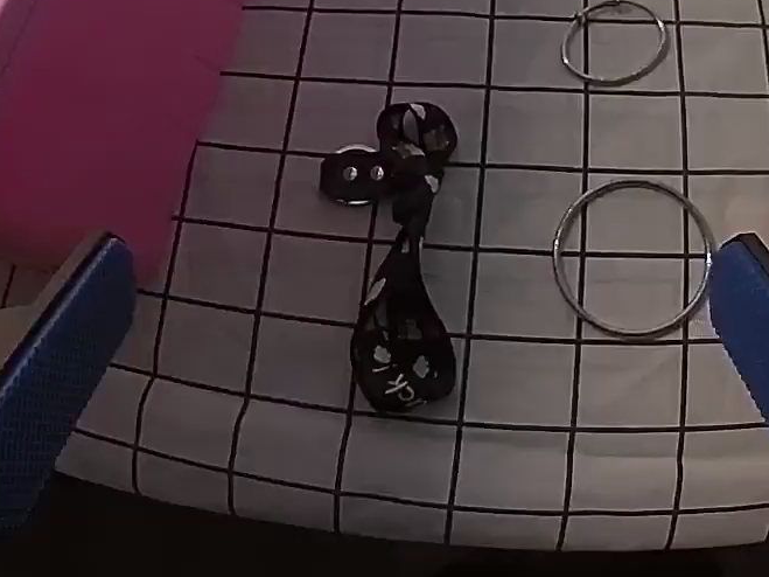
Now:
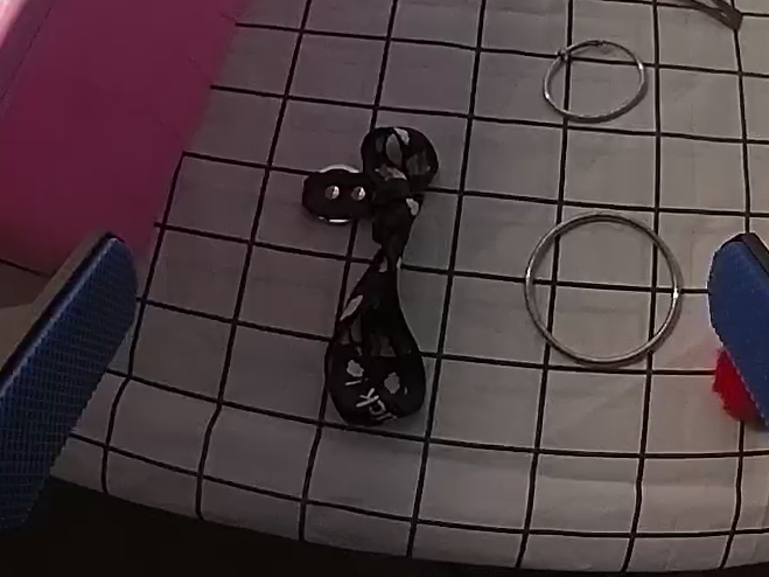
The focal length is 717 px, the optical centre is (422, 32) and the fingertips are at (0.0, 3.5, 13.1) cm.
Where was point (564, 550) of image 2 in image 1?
[606, 530]
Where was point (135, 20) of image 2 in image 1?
[133, 8]
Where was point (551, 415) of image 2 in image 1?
[586, 391]
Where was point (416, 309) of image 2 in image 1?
[442, 289]
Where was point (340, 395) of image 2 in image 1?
[368, 382]
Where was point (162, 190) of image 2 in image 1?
[178, 182]
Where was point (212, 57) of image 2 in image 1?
[220, 43]
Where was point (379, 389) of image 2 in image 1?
[408, 374]
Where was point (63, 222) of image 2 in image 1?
[74, 222]
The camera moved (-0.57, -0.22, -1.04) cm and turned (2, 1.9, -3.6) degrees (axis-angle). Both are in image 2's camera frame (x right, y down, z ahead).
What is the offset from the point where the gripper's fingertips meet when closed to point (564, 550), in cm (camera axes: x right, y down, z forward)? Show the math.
In image 1: (606, 530)
Lens distortion: too large to triangulate
Estimated depth: about 24.3 cm
Right of the camera: about 6.0 cm
Down from the camera: about 22.1 cm
From the fingertips = (right, down, depth) - fingertips = (6.0, 22.1, 24.3) - (0.0, 3.5, 13.1) = (6.0, 18.6, 11.2) cm
Between the fingers? no
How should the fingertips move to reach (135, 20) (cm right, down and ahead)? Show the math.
In image 1: (133, 8)
Lens distortion: large, but it has little effect on this depth
Corrected for the turn = (133, 8) rotated by (-2, -1.9, 3.6) degrees = (107, 14)
Shift in x = 107 - 135 = -28 px
Pixels from centre = 107 - 422 = -315 px
Depth = (focal length * move right - pixels from centre * move ahead) / shift = (717 * (-0.57) - (-315) * (-1.04)) / (-28) = (-408.69 - 327.6) / (-28) = -736.29 / (-28) = 26.3 cm
Right of the camera: about -11.2 cm
Down from the camera: about -0.5 cm
From the fingertips = (right, down, depth) - fingertips = (-11.2, -0.5, 26.3) - (0.0, 3.5, 13.1) = (-11.2, -4.0, 13.2) cm
Between the fingers? no
